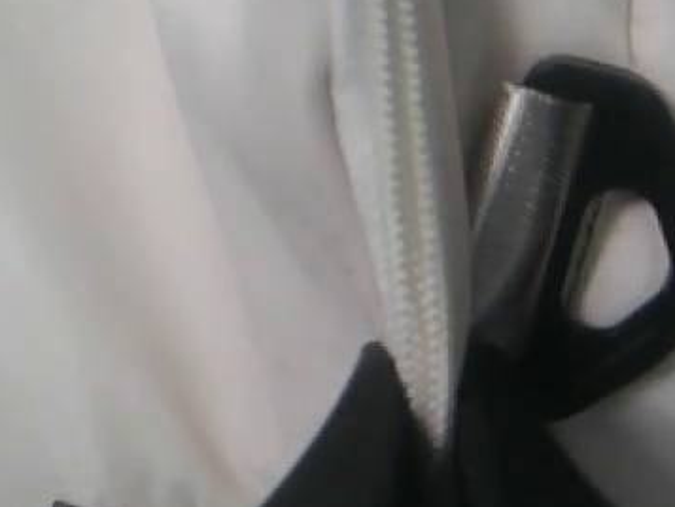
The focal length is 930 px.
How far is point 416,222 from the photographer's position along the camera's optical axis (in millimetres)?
103

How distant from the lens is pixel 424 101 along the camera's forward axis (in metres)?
0.103

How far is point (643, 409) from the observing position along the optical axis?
0.439 ft

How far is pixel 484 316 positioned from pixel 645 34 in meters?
0.048

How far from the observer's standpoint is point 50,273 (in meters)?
0.234

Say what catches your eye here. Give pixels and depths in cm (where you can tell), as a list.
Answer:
- black D-ring (645, 248)
- silver metal clip (532, 190): 12.5 cm

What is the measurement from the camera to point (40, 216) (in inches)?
9.30

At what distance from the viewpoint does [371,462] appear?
8.8 centimetres

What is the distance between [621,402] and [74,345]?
14.1cm

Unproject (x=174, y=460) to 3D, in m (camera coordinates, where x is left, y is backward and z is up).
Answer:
(0.037, -0.225, -0.047)

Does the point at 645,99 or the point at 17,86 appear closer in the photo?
the point at 645,99

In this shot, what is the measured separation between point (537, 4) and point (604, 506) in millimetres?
76

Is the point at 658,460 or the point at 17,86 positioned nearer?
the point at 658,460

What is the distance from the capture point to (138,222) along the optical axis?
9.10 inches

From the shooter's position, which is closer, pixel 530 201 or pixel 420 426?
pixel 420 426

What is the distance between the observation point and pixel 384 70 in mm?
102

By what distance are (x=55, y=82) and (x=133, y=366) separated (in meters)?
0.075

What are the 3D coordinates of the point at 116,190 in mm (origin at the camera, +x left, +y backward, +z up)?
(54, -234, 16)
